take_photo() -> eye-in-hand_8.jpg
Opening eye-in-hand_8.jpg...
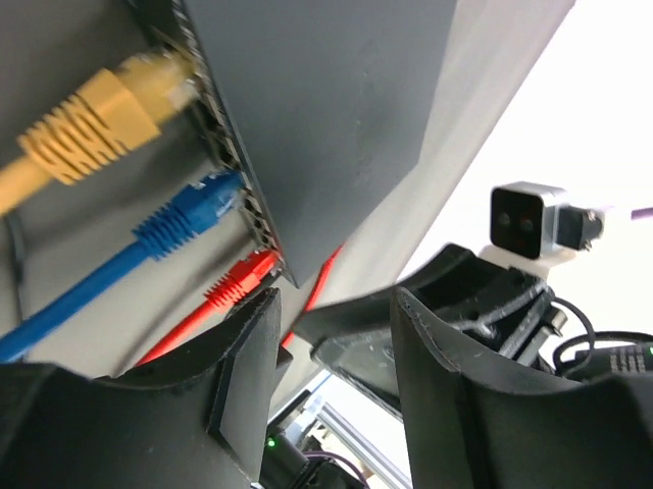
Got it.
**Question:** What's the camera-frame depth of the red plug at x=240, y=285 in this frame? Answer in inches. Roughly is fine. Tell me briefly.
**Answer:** Close to 7 inches.

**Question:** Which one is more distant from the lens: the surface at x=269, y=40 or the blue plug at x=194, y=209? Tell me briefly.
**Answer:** The blue plug at x=194, y=209.

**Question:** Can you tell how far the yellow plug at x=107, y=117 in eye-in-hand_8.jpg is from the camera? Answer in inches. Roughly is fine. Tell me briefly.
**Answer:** Close to 3 inches.

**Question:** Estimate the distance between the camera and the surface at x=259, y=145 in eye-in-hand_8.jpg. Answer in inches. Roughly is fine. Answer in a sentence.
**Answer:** I'd estimate 4 inches.

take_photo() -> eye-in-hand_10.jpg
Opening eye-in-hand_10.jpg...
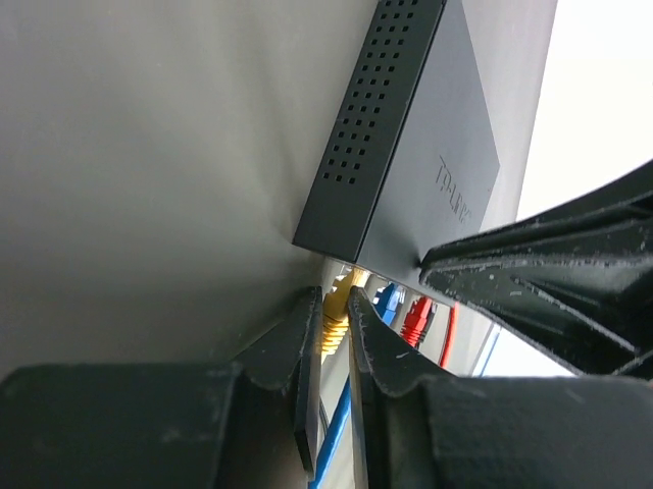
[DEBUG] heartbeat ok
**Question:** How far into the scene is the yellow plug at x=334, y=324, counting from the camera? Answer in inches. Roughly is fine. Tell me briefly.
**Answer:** Close to 6 inches.

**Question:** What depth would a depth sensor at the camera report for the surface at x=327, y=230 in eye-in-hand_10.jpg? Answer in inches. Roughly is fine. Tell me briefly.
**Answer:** Estimated at 5 inches.

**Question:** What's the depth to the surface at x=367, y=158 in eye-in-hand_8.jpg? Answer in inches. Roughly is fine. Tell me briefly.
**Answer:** About 7 inches from the camera.

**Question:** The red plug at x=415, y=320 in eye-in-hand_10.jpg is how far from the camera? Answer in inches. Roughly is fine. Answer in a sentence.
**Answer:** The depth is 9 inches.

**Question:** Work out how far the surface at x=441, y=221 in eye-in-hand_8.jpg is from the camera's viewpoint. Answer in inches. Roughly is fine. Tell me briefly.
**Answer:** Close to 24 inches.

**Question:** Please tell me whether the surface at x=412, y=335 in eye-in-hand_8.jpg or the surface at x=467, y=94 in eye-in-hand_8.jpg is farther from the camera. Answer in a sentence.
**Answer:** The surface at x=467, y=94 in eye-in-hand_8.jpg is more distant.

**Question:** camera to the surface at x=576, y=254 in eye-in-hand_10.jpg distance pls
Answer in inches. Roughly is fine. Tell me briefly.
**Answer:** Approximately 6 inches.

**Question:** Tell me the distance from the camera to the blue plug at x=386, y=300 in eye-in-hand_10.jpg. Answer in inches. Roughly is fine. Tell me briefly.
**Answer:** Roughly 7 inches.

